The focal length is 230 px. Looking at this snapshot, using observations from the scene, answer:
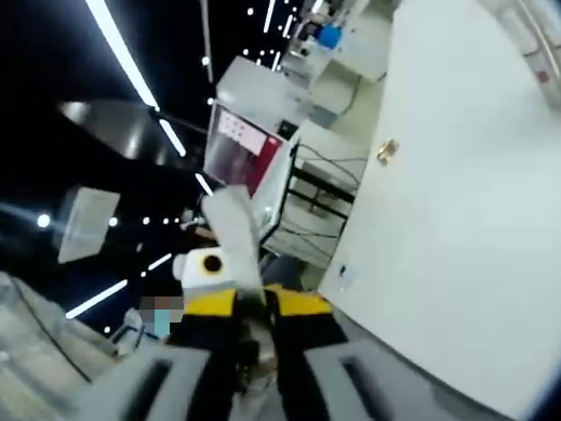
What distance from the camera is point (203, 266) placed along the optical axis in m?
0.25

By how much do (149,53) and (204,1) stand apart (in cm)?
110.8

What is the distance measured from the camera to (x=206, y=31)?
2630 mm

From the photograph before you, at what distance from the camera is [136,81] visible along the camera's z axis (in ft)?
5.69

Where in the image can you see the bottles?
[539,20]

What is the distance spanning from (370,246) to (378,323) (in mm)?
151

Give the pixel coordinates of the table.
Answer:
[472, 214]

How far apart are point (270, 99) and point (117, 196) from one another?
322.8 cm

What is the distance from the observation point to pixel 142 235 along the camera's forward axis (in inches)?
162.16

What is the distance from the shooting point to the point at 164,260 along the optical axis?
4.92 metres

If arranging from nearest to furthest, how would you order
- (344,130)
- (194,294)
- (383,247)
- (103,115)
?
(194,294) → (383,247) → (103,115) → (344,130)

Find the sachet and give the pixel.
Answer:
(232, 234)

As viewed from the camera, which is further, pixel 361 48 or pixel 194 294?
pixel 361 48

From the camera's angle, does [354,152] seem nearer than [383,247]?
No

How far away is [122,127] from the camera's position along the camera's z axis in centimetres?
48.4

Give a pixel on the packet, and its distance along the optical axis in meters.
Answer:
[386, 152], 0.458 meters

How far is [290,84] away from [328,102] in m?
1.10

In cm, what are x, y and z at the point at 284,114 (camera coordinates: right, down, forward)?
(10.9, -182.0, 403.2)

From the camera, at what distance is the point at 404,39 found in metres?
0.50

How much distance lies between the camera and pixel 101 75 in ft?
4.81

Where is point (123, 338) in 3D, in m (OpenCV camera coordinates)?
(-3.505, 3.126, 3.716)
